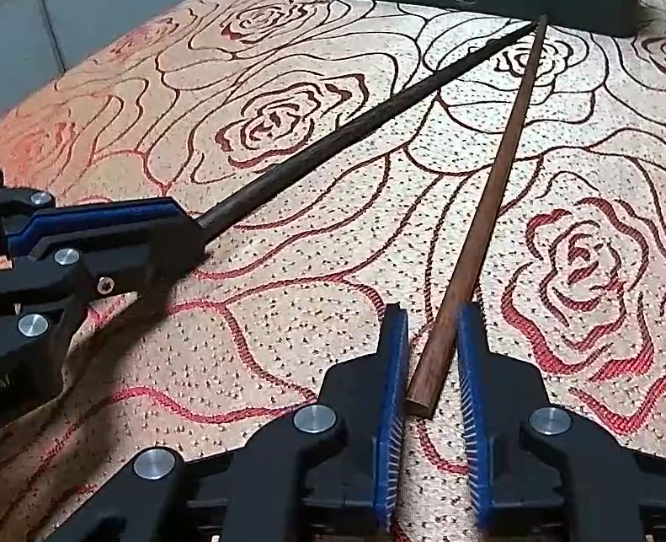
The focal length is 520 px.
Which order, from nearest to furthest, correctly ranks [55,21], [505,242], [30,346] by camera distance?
[30,346]
[505,242]
[55,21]

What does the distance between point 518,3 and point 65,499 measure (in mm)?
319

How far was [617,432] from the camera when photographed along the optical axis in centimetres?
10.4

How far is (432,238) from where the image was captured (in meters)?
0.16

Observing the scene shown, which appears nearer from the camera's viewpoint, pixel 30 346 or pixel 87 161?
pixel 30 346

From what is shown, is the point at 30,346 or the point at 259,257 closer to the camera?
the point at 30,346

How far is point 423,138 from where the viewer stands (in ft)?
0.64

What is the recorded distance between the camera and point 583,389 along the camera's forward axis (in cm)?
11.4

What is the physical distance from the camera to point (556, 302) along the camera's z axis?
13.3 centimetres

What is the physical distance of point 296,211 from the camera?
0.17m

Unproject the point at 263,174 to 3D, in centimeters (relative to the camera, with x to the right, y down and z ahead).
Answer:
(-2.6, -3.4, 18.6)

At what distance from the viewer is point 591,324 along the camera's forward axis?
126 mm

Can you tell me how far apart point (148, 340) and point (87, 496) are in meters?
0.05

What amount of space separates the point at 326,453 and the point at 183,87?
23.3cm

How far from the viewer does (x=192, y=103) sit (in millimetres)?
244

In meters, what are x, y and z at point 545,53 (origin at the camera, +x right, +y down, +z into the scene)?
(0.107, -0.110, 0.232)

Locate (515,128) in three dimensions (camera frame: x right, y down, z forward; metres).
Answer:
(0.071, -0.056, 0.189)

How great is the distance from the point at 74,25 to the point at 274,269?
26.73 inches

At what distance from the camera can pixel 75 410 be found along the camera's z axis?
13.3cm

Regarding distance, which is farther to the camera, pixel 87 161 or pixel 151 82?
pixel 151 82

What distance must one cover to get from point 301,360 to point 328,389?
0.122 ft

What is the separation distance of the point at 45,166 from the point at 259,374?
0.567ft

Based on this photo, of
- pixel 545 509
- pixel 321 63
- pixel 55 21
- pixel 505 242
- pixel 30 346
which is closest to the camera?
pixel 545 509
